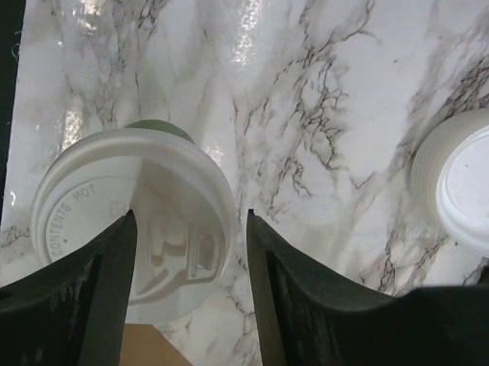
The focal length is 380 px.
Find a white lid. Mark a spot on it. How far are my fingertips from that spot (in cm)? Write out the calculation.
Where the fingertips would meet: pixel (190, 223), depth ≈ 14.9 cm
White lid: pixel (151, 171), depth ≈ 14.6 cm
Forward = object depth − fingertip depth = 14.6 − 14.9 = -0.3 cm
Right of the fingertips ≈ -1.5 cm
Down from the fingertips ≈ -2.0 cm
Straight-line distance = √(forward² + right² + down²) = √((-0.3)² + (-1.5)² + (-2.0)²) = 2.5 cm
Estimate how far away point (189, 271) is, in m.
0.157
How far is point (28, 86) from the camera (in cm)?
24.6
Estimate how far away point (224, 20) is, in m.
0.239
